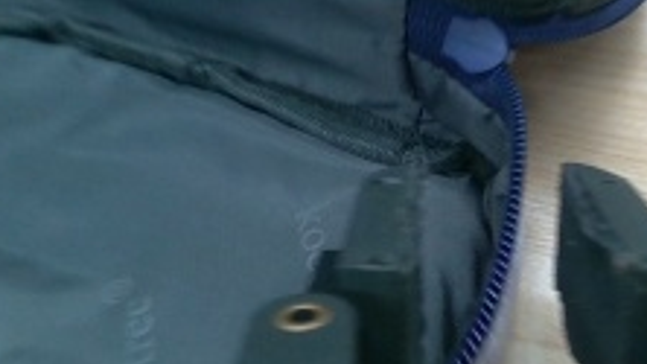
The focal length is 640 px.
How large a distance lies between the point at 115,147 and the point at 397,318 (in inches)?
4.70

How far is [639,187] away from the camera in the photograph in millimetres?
134

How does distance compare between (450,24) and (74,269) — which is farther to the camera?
(74,269)

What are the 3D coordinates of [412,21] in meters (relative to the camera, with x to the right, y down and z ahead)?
(0.018, -0.032, 0.127)

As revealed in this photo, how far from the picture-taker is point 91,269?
155 mm

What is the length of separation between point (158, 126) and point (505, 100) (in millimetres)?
102

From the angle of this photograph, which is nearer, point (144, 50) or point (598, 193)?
point (598, 193)

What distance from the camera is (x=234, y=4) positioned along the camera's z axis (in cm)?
15.5

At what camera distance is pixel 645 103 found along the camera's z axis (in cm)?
14.3

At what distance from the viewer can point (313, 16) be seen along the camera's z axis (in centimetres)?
14.3

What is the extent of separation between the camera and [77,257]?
0.516ft

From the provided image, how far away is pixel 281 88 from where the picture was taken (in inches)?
6.29

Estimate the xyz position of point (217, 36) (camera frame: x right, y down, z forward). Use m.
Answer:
(-0.026, -0.037, 0.166)

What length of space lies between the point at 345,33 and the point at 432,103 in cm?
3.0

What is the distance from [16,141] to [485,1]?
128mm

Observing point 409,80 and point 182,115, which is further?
point 182,115

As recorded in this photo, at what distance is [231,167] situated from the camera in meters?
0.154

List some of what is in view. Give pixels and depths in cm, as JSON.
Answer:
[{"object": "open grey fabric zip case", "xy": [112, 190], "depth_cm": 16.5}]
